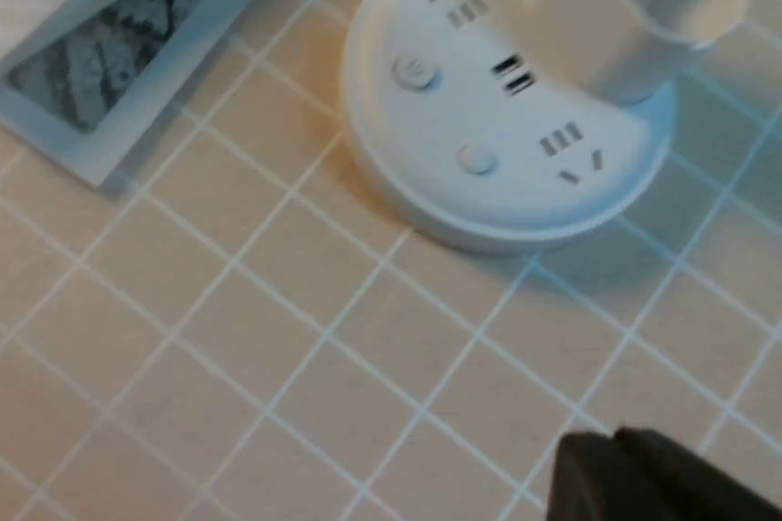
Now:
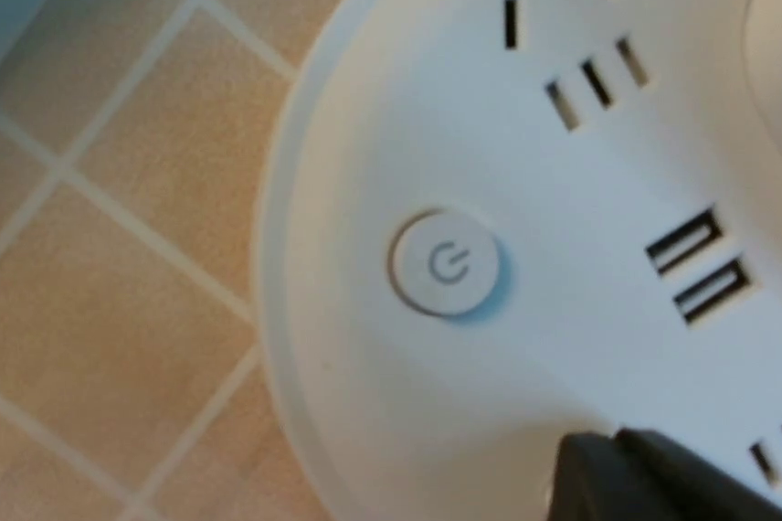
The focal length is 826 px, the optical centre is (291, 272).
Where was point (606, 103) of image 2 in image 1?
[471, 19]
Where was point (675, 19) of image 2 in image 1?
out of view
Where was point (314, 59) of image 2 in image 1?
[364, 4]
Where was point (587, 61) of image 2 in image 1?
[463, 4]
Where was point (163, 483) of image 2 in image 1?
[298, 187]
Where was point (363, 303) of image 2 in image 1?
[383, 85]
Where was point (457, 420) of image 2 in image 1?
[419, 127]
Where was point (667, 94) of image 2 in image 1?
[495, 15]
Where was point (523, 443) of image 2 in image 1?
[444, 136]
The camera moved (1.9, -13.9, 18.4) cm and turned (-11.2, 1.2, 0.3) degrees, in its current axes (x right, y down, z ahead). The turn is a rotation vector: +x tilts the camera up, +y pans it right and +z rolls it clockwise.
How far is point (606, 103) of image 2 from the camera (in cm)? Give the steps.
In image 1: (471, 19)
Lens distortion: small
Without the rotation = (471, 19) rotated by (11.2, -1.2, -0.3) degrees = (466, -171)
Parallax in y = -171 - 103 = -274 px
Pixels from centre = -171 - 272 = -443 px
Depth = (focal length * move down - pixels from centre * move ahead) / parallax = (826 * (-13.9) - (-443) * 18.4) / (-274) = (-11481.4 - (-8151.2)) / (-274) = -3330.2 / (-274) = 12.2 cm
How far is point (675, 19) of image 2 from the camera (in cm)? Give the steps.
In image 1: out of view, so can't triangulate
Estimated depth ~ 12.3 cm
